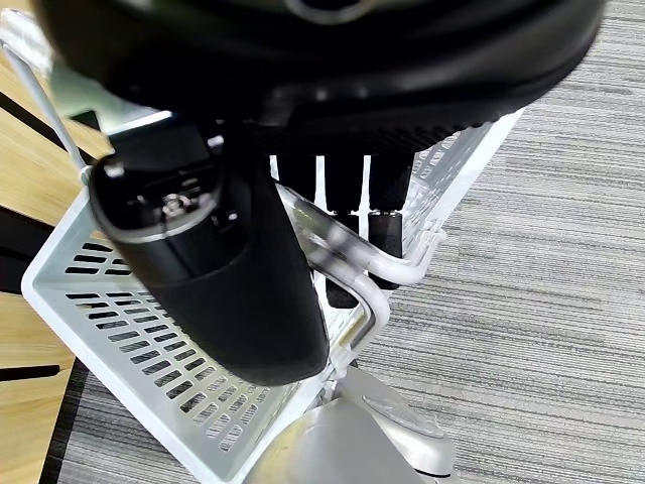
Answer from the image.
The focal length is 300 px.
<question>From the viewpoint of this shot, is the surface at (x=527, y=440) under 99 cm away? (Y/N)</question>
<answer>Y.</answer>
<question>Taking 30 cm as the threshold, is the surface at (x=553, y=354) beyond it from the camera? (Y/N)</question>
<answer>Y.</answer>
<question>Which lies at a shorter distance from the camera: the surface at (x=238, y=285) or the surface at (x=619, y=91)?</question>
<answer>The surface at (x=238, y=285).</answer>
